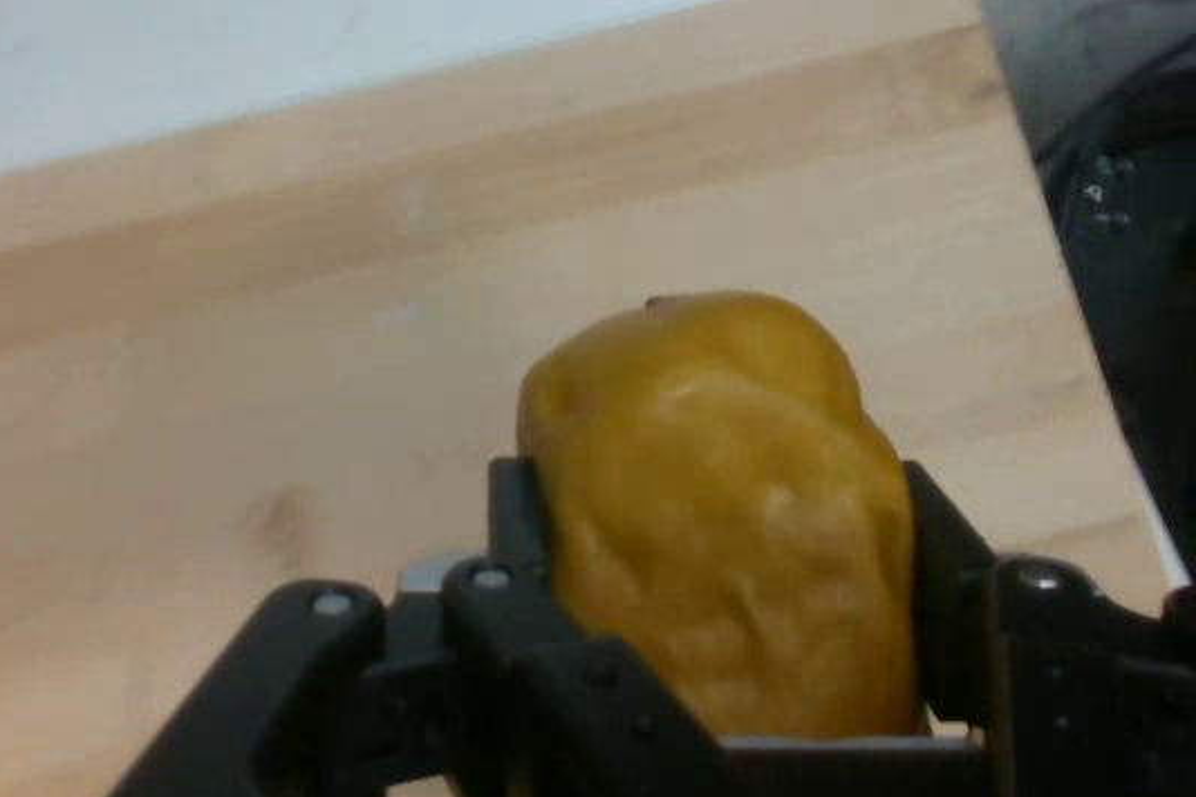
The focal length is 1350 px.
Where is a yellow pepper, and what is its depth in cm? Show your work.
Location: (726, 491)
Edges: (555, 529), (908, 507)
Apparent span = sqrt((908 - 555)**2 + (529 - 507)**2) = 354 px
Real span ~ 4.0 cm
Depth = focal length * real span / apparent span = 1350 * 4.0 / 354 = 15.3 cm
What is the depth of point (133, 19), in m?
0.35
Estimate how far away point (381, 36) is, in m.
0.35
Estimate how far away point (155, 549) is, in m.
0.32
